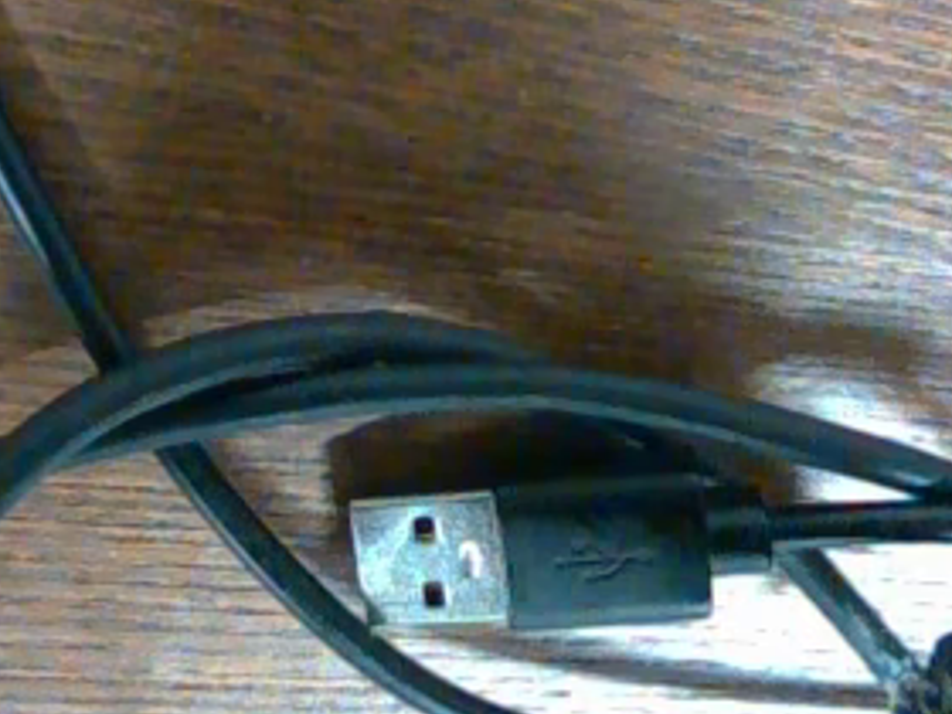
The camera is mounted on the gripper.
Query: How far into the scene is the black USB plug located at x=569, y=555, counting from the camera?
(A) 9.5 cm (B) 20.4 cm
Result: A
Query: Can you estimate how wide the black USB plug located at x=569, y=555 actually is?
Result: 1.3 cm
